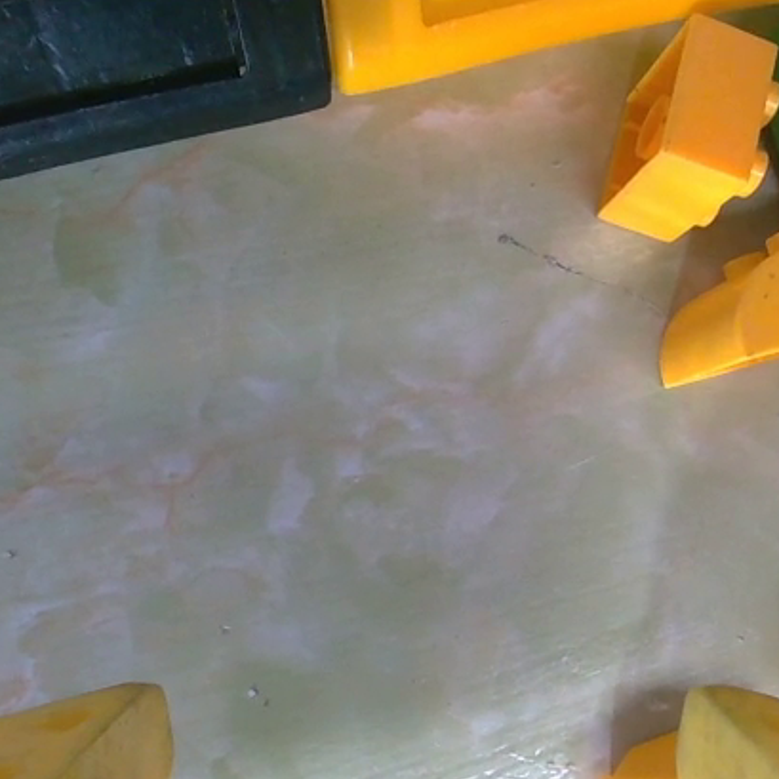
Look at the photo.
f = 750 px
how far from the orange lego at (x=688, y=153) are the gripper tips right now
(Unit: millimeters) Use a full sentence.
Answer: From the end effector fingertips to the orange lego at (x=688, y=153) it is 111 mm.
